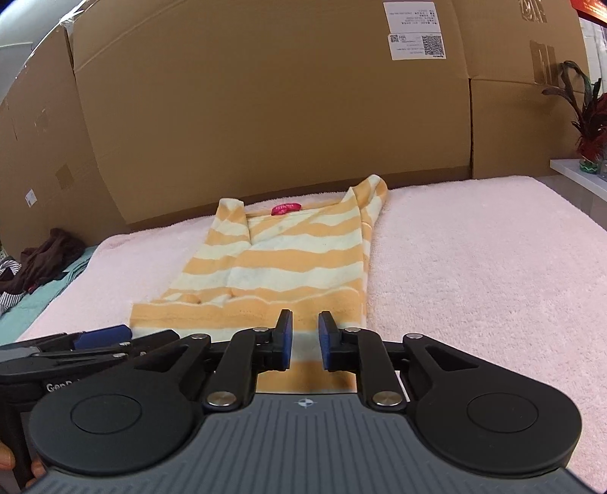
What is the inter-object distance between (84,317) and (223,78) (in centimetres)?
39.0

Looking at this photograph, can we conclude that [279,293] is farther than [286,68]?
No

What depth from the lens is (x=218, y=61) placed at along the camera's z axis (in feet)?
1.10

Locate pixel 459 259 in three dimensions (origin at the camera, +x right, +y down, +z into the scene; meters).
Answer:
(0.135, 0.009, 0.223)

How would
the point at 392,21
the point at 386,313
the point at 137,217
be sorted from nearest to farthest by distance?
the point at 386,313
the point at 392,21
the point at 137,217

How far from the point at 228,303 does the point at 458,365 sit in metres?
0.17

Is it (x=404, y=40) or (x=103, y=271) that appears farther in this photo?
(x=103, y=271)

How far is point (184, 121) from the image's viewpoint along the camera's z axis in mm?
392

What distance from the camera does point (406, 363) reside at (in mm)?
83

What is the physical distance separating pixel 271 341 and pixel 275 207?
0.990 feet

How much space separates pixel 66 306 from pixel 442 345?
0.50 meters

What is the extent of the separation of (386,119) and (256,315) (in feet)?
1.07

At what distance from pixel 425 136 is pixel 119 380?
433mm

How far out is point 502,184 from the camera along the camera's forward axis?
325mm

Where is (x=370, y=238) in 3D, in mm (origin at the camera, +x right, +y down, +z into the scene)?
(63, -10, 273)

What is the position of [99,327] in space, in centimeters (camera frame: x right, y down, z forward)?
(-24.7, 9.3, 26.1)

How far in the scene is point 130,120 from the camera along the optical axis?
1.284 ft

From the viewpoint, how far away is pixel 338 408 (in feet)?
0.17

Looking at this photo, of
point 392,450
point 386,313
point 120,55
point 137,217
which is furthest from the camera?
point 137,217

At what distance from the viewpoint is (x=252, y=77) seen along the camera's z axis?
34.8cm

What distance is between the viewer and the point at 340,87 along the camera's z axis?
13.58 inches

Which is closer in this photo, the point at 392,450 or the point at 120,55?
the point at 392,450

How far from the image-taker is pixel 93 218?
21.23 inches
